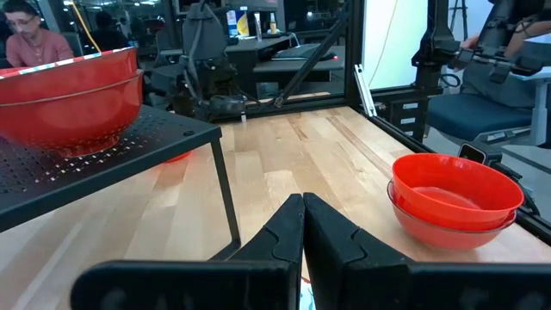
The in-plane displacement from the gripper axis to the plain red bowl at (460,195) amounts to 8.2 inches right and 3.9 inches down.
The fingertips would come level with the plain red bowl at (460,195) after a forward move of 8.0 inches.
